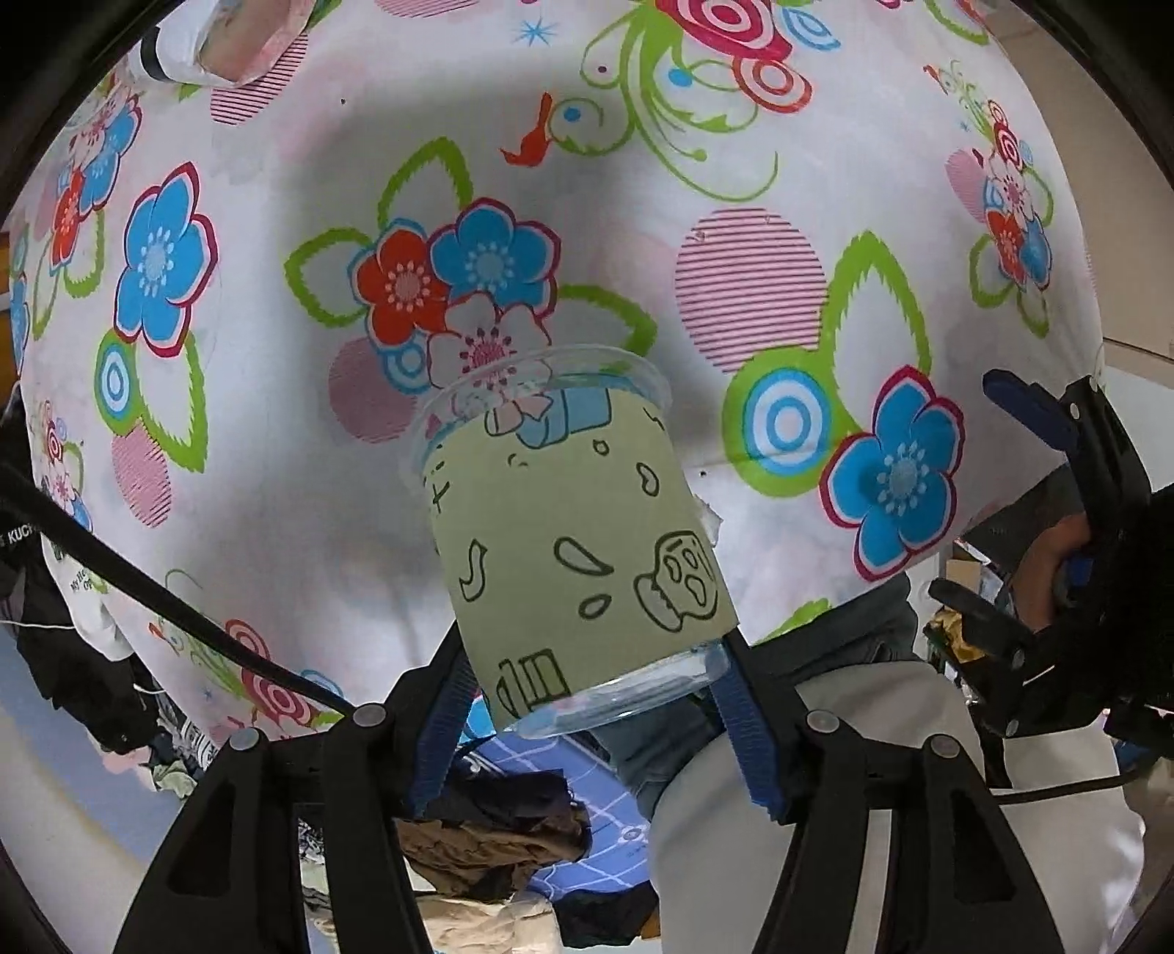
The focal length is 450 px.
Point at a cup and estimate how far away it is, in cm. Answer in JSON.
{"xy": [585, 581], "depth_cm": 7.7}
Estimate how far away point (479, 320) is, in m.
0.133
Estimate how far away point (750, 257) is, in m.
0.127
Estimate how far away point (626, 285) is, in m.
0.130
